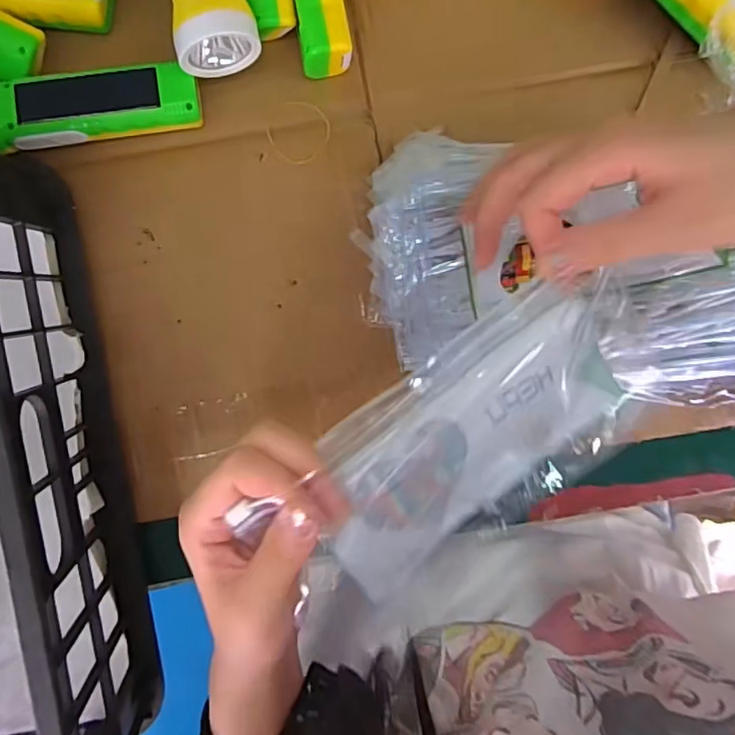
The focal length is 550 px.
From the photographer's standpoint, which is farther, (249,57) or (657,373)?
(657,373)

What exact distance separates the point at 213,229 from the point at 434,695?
1.044 feet

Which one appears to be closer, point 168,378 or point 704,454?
point 168,378

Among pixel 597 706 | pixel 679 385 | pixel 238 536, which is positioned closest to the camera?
pixel 238 536

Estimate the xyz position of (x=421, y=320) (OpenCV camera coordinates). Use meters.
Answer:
(0.034, -0.035, 0.381)

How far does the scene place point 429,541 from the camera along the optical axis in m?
0.29

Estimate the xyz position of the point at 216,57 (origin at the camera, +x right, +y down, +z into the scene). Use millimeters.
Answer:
(-98, -201, 321)

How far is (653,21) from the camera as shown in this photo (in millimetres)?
386

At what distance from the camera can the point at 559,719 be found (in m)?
0.30

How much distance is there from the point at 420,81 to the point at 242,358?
0.23 meters

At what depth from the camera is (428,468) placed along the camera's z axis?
27.9 cm

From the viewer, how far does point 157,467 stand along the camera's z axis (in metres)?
0.38

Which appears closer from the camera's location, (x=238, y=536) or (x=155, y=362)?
(x=238, y=536)

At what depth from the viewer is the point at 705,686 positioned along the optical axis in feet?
1.00

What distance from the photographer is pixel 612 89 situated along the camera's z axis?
38.3cm

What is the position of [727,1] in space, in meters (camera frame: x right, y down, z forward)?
(0.219, -0.227, 0.340)

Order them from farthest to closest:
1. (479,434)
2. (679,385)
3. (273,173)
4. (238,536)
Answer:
(679,385) > (273,173) > (479,434) > (238,536)

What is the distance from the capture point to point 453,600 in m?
0.45

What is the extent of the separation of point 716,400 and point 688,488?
64mm

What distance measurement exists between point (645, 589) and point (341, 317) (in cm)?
29.4

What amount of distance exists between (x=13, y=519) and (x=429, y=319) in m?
0.27

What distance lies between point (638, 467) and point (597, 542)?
80 mm

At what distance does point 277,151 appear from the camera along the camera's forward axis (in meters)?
0.36
